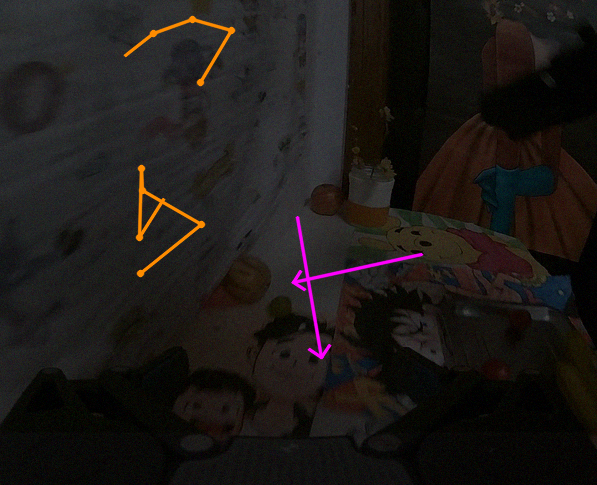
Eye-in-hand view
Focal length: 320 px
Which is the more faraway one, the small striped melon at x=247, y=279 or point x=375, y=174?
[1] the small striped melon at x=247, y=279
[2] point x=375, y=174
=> [2] point x=375, y=174
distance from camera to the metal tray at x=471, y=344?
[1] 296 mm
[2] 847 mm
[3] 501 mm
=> [1] 296 mm
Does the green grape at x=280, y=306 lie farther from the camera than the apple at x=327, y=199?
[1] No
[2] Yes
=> [1] No
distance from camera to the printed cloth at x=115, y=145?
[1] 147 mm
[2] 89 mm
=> [1] 147 mm
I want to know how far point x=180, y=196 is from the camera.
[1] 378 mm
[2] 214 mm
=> [2] 214 mm
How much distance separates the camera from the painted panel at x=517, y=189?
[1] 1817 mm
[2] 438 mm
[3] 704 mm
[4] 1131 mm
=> [3] 704 mm
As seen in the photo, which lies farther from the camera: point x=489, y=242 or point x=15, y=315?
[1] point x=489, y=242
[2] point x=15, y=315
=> [1] point x=489, y=242
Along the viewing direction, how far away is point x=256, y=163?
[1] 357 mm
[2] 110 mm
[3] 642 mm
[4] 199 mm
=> [1] 357 mm
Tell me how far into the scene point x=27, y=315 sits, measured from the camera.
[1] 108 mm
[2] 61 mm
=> [1] 108 mm
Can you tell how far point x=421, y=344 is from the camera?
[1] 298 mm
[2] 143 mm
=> [1] 298 mm
